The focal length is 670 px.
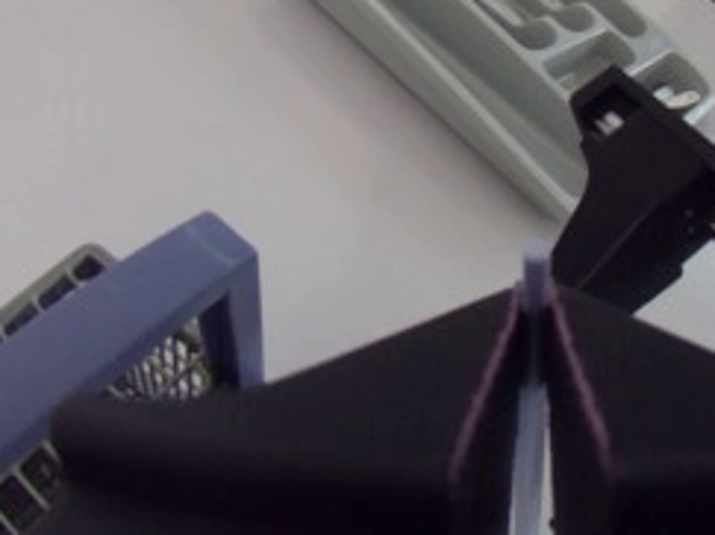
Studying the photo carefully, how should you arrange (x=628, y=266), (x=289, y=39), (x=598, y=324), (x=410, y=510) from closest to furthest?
1. (x=410, y=510)
2. (x=598, y=324)
3. (x=628, y=266)
4. (x=289, y=39)

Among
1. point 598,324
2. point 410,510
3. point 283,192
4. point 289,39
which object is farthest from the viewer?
point 289,39

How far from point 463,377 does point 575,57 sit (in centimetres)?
53.6

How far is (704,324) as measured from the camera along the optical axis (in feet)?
1.417

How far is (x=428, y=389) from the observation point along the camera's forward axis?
0.062m

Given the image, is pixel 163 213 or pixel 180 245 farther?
pixel 163 213

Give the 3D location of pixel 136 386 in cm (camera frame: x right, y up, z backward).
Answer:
(-7.6, -4.2, -21.7)

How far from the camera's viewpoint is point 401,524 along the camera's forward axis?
4.4 centimetres

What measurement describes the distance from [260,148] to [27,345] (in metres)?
0.338

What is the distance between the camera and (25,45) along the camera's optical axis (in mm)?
441

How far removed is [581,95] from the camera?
19.6cm

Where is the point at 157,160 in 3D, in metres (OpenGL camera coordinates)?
(-0.131, 0.063, -0.417)

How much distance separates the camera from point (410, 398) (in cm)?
5.9

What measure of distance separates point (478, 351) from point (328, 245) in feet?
1.115

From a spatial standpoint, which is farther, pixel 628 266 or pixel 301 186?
pixel 301 186

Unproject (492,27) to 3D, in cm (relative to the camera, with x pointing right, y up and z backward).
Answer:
(10.4, 19.0, -49.7)

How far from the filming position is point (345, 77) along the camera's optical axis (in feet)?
1.628

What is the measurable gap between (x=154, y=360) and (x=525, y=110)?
385 mm

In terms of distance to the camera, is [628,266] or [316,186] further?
[316,186]

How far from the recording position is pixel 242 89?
467mm

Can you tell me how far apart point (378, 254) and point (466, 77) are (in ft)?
0.659

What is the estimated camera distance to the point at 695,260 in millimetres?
467

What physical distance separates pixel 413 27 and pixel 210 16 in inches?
6.94
